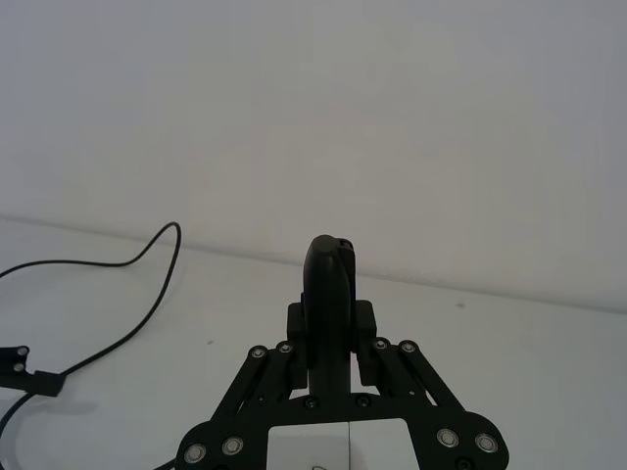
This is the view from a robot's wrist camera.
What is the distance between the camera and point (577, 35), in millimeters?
It's roughly 328 mm from the lens.
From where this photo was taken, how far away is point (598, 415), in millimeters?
It's about 294 mm away.
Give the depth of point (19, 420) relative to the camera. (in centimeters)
The camera is 27 cm from point (19, 420).
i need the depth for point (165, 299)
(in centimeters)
Estimated at 39 cm.
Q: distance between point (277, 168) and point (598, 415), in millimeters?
384 mm
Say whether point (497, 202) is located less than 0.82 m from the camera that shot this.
Yes.
